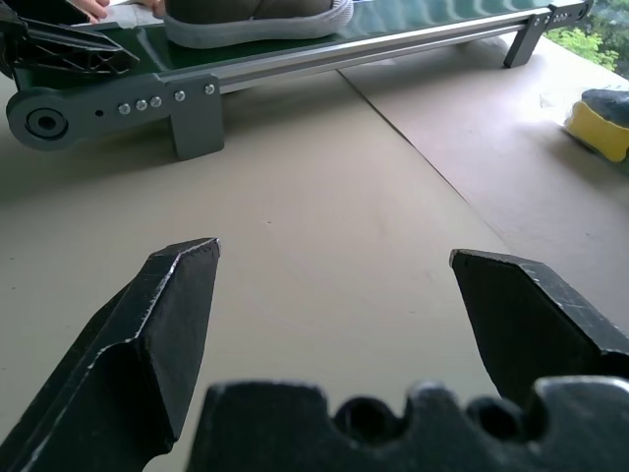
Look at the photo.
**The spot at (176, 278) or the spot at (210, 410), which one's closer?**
the spot at (210, 410)

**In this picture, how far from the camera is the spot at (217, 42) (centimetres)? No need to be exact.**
32 cm

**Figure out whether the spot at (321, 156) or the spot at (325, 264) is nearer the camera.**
the spot at (325, 264)

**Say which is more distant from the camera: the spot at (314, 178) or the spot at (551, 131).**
the spot at (551, 131)

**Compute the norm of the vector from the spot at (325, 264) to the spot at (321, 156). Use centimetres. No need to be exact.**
12 cm

